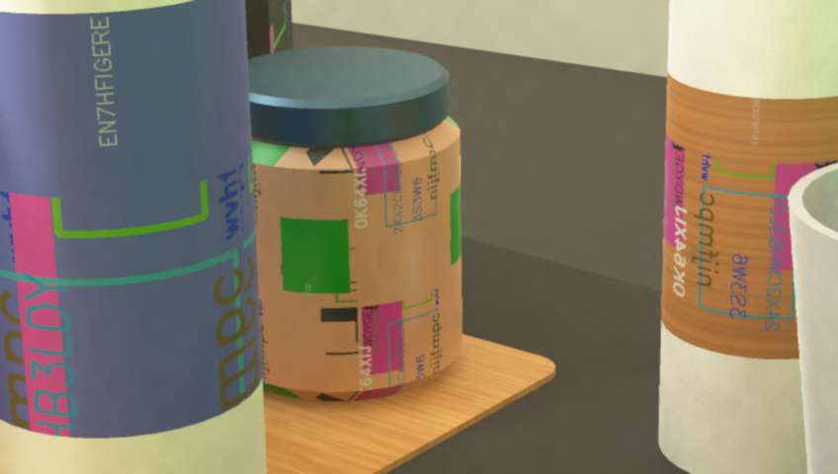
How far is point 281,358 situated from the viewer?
604 millimetres

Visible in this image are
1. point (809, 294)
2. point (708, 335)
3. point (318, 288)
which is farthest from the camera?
point (318, 288)

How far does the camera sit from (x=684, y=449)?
56.4cm

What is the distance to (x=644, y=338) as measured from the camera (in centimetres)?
66.2

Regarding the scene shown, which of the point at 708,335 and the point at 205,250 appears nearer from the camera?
the point at 205,250

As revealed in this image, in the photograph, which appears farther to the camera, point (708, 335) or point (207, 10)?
point (708, 335)

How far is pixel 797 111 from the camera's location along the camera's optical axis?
0.516 meters

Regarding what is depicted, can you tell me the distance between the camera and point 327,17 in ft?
13.765

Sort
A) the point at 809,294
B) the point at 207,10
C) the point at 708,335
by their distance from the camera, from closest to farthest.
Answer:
1. the point at 809,294
2. the point at 207,10
3. the point at 708,335

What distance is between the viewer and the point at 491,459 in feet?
1.885

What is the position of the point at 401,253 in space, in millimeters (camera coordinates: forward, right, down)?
(594, -5, 5)

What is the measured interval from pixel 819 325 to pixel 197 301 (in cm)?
15.7

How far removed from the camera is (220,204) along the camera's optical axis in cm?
49.1

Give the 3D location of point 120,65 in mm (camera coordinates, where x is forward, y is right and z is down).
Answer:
(463, -71, -41)

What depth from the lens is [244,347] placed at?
0.510 metres

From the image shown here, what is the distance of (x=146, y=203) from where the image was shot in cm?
47.6

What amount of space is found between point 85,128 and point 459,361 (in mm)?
208

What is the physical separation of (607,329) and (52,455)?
0.236 m

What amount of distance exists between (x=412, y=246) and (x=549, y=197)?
2.472 m

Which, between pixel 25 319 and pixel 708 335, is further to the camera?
pixel 708 335

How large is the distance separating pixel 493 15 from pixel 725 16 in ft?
11.330

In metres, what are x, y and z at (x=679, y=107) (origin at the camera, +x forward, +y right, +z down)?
(0.536, 0.072, -0.036)

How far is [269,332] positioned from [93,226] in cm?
13.7
